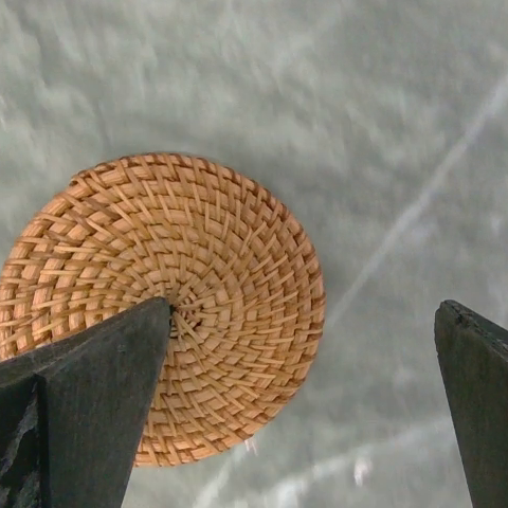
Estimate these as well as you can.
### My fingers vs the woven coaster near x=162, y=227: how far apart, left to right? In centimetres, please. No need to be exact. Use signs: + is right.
-4

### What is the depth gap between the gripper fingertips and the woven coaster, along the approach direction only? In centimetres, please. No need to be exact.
2

